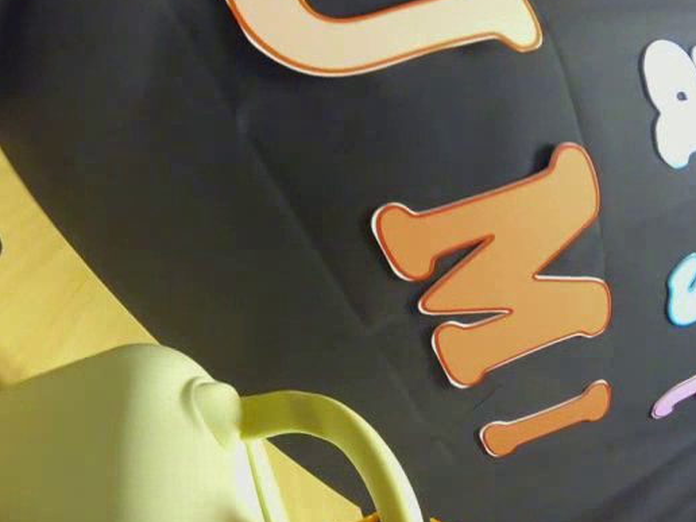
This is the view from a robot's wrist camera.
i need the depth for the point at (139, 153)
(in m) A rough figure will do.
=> 0.43
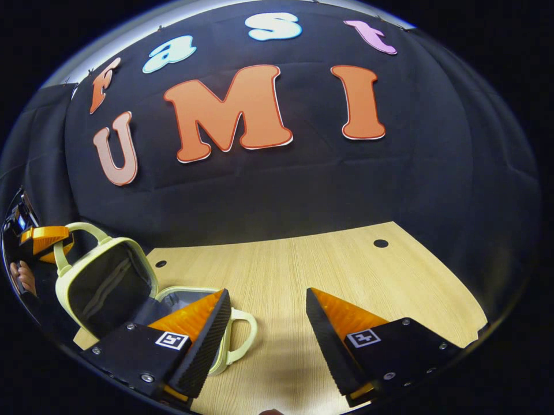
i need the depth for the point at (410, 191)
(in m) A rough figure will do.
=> 0.59
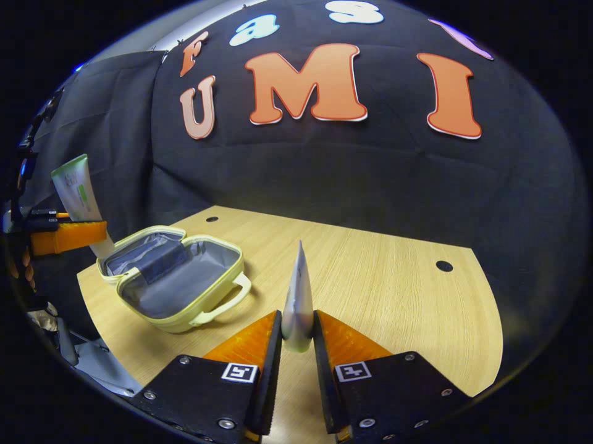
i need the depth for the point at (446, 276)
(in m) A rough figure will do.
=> 0.37
